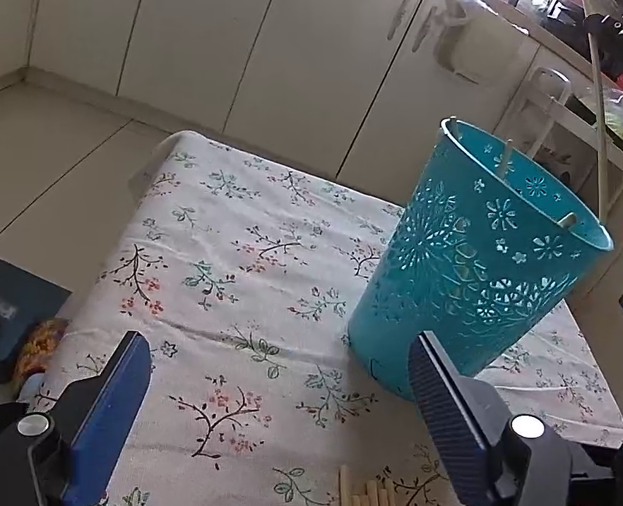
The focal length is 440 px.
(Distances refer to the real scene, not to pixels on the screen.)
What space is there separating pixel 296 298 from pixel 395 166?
105.5cm

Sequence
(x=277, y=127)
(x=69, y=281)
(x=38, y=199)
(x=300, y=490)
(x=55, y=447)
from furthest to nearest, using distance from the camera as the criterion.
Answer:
(x=277, y=127) > (x=38, y=199) > (x=69, y=281) > (x=300, y=490) > (x=55, y=447)

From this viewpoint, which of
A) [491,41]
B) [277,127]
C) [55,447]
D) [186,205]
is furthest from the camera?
[277,127]

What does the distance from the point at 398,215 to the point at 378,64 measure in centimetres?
79.1

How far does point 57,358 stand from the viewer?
20.1 cm

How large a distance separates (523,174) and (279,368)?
22.1 cm

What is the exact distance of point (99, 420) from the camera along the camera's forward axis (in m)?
0.078

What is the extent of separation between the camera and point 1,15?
0.884 m

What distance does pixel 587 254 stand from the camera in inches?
7.77

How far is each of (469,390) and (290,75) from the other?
119.0 centimetres

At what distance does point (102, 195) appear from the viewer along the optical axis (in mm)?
960

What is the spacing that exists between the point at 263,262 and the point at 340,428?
0.140m

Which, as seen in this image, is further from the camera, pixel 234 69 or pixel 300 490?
pixel 234 69

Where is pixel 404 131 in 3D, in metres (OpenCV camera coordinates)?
(0.276, -0.352, 1.221)

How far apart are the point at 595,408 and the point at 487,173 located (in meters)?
0.326

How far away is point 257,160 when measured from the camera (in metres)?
0.449

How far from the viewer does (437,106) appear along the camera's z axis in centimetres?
116.5

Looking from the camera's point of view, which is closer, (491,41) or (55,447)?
(55,447)

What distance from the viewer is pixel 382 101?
46.28 inches

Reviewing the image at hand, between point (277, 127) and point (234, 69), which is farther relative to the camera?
point (277, 127)

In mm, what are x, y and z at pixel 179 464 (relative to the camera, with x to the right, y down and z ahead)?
(-61, 103, 185)

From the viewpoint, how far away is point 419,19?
102.6 cm

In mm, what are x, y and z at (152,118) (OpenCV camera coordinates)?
(-498, -422, 1255)
